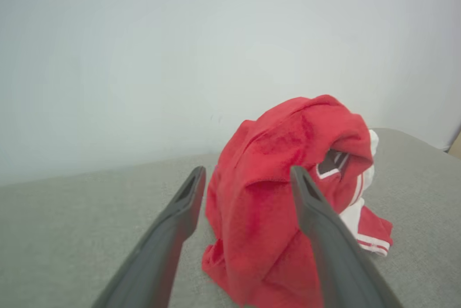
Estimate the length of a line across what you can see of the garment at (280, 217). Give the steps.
True size ≈ 18.2 cm
Edge pixels: (225, 291), (357, 115)
Size in the image = √((357 - 225)² + (291 - 115)²) = 220 px
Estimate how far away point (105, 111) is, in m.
0.454
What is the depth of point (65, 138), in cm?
45.3
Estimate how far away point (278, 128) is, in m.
0.155
